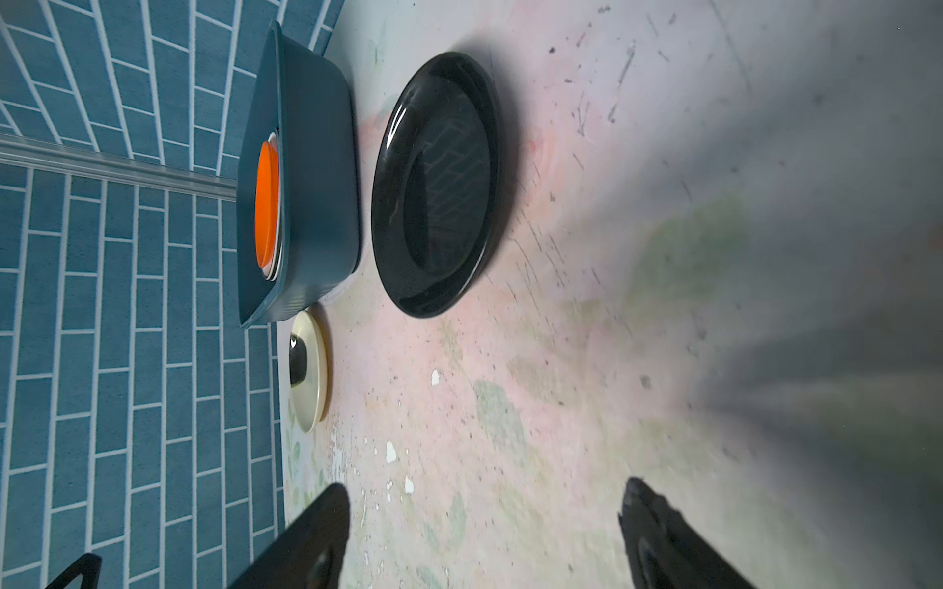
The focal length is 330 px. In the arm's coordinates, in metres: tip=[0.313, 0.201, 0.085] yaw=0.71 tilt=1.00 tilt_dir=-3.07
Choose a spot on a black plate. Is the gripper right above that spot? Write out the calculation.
Black plate: pixel (437, 176)
Where the gripper would land: (607, 443)
Offset right in the image ≈ -0.111 m
Offset up in the image ≈ 0.139 m
Image right, in the arm's axes = (cos(yaw), sin(yaw)) = (cos(0.71), sin(0.71)) = (0.758, 0.652)
Image up, in the arm's axes = (-sin(yaw), cos(yaw)) = (-0.652, 0.758)
Move = offset right × image right + offset up × image up = -0.111 × (0.758, 0.652) + 0.139 × (-0.652, 0.758) = (-0.175, 0.033) m
Target = tip + move = (0.313, 0.201) + (-0.175, 0.033) = (0.138, 0.234) m
Distance to move = √((-0.175)² + 0.033²) = 0.178 m
Lined up (within 0.02 m)? 0.178 ≥ 0.02, so no
